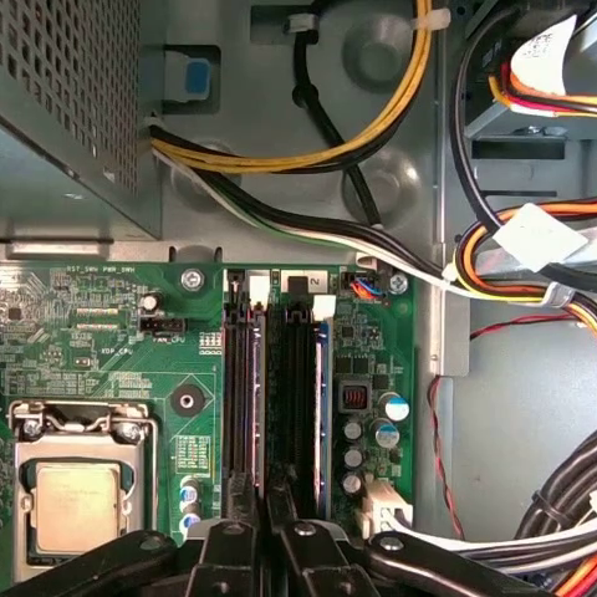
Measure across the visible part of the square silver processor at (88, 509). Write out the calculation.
Real span ≈ 3.0 cm
Edge pixels: (34, 509), (118, 509)
Span in the image = 118 - 34 = 84 px
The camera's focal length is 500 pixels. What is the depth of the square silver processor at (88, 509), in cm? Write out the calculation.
Distance from the camera = focal length × real span / span in the image = 500 × 3.0 / 84 = 17.9 cm
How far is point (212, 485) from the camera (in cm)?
17.4
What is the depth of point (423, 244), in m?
0.183
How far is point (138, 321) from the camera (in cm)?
17.6
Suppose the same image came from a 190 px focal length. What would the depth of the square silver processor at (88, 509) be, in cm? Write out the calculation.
Distance from the camera = focal length × real span / span in the image = 190 × 3.0 / 84 = 6.8 cm
